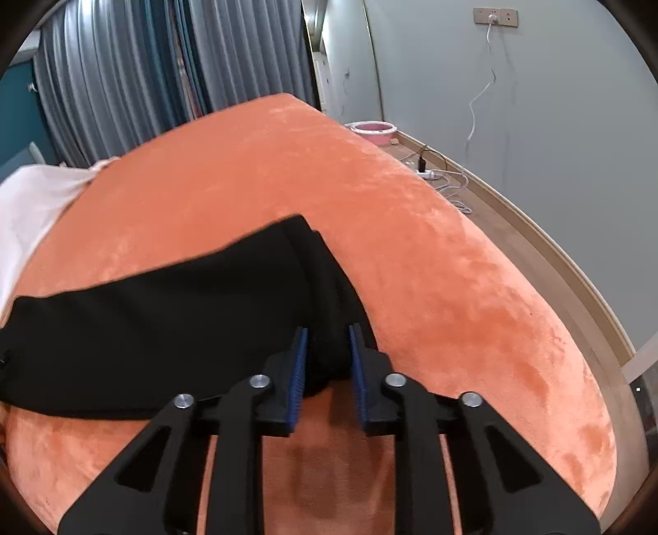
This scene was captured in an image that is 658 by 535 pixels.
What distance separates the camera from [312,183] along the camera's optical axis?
0.816 ft

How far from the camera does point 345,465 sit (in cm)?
8.3

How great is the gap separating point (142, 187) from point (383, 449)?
556mm

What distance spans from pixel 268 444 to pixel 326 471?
0.03 m

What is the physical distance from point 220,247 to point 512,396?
0.22 metres

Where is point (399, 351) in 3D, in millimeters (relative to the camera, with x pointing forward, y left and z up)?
(116, -35, -41)

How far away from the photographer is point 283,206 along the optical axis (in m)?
0.22

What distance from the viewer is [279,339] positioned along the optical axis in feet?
0.41

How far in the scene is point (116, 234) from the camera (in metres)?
0.27

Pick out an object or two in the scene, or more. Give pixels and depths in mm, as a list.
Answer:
- pants [172,321]: 140 mm

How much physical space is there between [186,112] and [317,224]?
1.71 m

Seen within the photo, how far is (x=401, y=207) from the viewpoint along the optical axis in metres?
0.20

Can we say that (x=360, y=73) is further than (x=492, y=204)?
Yes

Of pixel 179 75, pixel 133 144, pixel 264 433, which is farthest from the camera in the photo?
pixel 133 144

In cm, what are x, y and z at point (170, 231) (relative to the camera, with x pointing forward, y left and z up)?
(23.4, 17.1, 3.9)

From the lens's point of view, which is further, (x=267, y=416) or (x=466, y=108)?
(x=466, y=108)

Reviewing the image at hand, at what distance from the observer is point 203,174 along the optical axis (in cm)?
33.7

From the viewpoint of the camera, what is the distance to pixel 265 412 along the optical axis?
63mm
